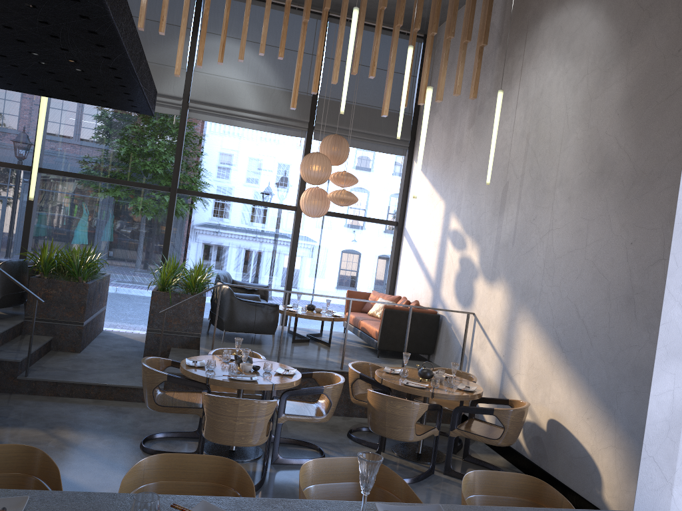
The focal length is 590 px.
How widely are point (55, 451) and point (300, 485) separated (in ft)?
11.1

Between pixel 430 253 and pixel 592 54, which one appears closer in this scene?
pixel 592 54

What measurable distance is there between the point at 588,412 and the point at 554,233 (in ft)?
5.86

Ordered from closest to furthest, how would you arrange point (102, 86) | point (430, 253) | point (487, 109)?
point (102, 86)
point (487, 109)
point (430, 253)

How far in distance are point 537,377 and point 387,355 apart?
2.87m

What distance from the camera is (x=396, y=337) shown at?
8.14 m

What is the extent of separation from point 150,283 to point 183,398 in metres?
2.83

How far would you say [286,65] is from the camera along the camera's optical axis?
9.84m

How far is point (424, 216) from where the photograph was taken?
947 centimetres

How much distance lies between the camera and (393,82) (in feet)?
33.7

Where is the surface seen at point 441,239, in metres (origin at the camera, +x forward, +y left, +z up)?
(8.67, -1.48, 0.24)

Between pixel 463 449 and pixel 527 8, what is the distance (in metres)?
5.17

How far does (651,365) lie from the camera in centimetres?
446

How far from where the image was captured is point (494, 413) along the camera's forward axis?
17.5ft

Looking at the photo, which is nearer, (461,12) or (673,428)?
(673,428)

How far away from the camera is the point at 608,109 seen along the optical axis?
535 centimetres

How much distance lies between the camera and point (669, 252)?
4430 mm

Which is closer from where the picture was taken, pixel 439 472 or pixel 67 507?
pixel 67 507

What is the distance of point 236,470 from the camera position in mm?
2381

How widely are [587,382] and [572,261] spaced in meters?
1.13

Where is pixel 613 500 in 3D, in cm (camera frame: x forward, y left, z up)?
(465, -215, -193)

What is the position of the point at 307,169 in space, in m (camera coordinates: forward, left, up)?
(8.46, 0.48, 1.24)

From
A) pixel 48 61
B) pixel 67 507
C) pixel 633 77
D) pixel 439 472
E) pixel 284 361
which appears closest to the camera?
pixel 48 61
